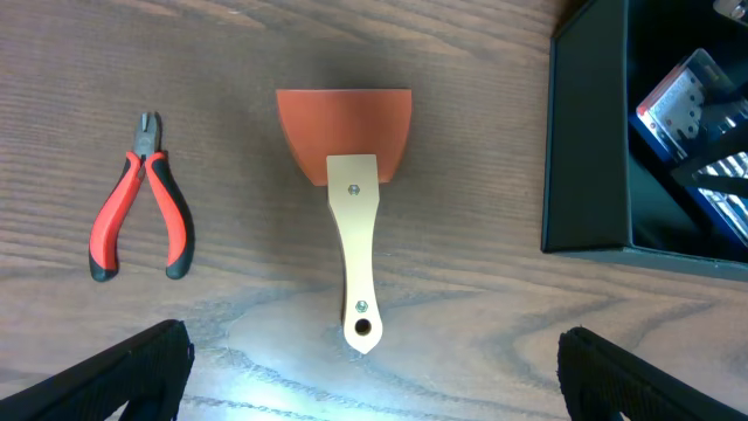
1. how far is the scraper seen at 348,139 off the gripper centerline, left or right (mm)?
19 millimetres left.
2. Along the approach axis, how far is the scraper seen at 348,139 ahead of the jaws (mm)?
187 millimetres.
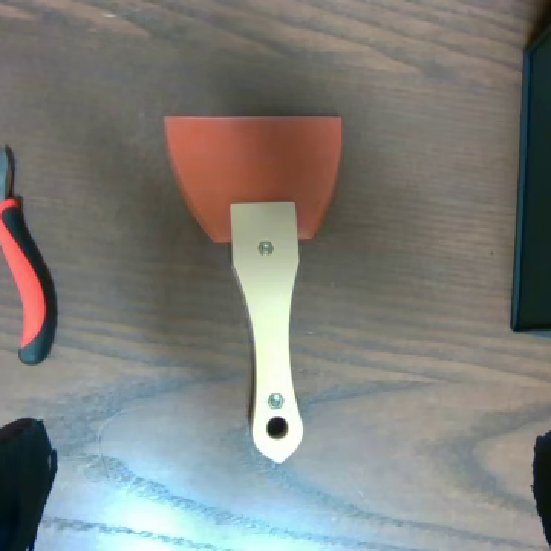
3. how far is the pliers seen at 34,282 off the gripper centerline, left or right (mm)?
124 millimetres left.
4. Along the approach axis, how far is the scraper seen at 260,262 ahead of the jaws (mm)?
157 millimetres.
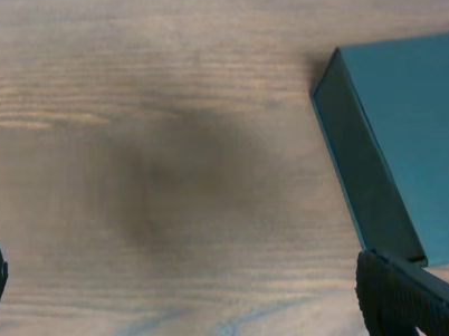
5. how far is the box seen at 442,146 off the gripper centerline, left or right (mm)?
192 millimetres right.
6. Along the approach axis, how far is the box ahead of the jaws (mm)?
163 millimetres.
